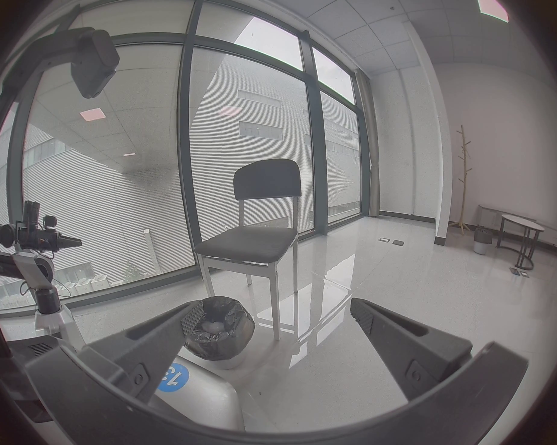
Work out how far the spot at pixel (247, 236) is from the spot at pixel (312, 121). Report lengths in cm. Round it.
about 175 centimetres
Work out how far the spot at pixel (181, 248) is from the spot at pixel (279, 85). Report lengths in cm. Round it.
about 194 centimetres
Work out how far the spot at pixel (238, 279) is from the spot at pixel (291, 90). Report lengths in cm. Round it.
about 208 centimetres
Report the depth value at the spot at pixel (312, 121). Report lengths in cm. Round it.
about 171 centimetres
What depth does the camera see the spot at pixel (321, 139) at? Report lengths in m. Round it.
about 1.71 metres
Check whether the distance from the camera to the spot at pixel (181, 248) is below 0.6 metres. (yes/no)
no
